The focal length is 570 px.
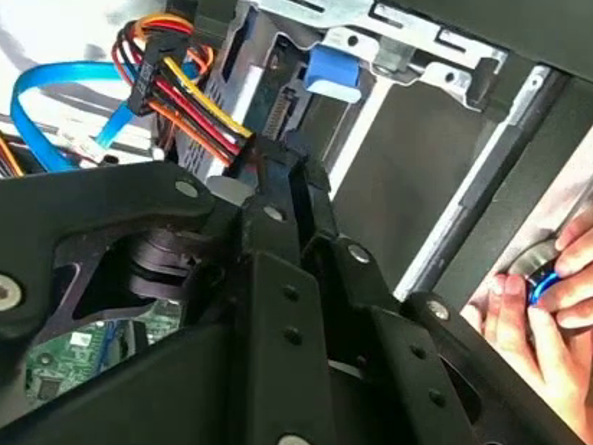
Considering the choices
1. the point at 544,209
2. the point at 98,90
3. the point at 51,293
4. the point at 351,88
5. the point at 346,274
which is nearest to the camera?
the point at 51,293

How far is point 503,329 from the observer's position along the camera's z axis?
0.470m

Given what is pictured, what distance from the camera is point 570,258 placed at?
17.36 inches

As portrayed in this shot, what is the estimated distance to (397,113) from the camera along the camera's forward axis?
0.898 ft

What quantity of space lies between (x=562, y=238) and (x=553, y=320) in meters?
0.063

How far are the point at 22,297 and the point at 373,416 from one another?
5.2 centimetres

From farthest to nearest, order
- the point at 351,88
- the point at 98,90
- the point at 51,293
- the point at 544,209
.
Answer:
1. the point at 544,209
2. the point at 98,90
3. the point at 351,88
4. the point at 51,293

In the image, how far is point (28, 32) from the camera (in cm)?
28.3

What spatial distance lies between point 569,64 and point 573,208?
1.065 feet

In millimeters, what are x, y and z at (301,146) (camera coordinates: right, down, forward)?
(1, -24, 178)

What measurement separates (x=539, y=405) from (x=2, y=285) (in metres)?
0.091

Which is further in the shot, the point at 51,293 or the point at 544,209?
the point at 544,209

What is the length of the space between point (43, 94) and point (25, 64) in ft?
0.063

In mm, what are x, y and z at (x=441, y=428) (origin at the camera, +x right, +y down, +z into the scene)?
(20, 28, 80)

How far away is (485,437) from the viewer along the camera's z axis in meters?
0.105

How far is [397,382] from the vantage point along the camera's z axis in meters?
0.087

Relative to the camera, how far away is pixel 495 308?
479 millimetres

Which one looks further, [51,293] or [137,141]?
[137,141]

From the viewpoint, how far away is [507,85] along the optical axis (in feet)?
0.579

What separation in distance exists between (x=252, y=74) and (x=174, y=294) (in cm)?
9.0

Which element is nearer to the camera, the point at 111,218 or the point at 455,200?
the point at 111,218

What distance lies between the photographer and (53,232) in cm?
8.0

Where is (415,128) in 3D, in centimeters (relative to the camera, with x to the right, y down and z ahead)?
(5.1, -4.1, 25.5)
